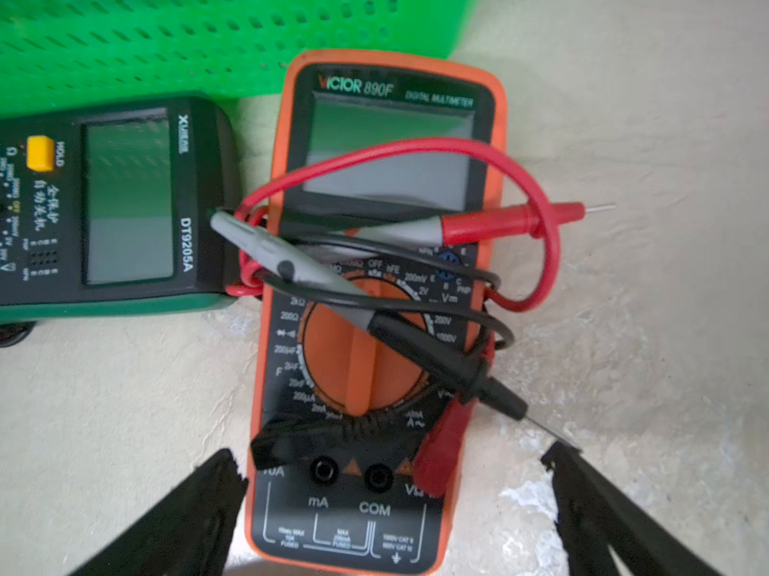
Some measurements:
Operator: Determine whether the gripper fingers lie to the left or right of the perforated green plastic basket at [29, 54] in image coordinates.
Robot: right
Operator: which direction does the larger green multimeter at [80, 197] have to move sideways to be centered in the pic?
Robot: right
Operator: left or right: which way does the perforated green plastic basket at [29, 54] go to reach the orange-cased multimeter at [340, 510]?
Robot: right
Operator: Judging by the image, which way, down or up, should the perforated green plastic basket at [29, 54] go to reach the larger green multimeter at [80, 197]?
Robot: down
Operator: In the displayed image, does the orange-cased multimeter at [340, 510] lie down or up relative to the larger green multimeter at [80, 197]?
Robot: down
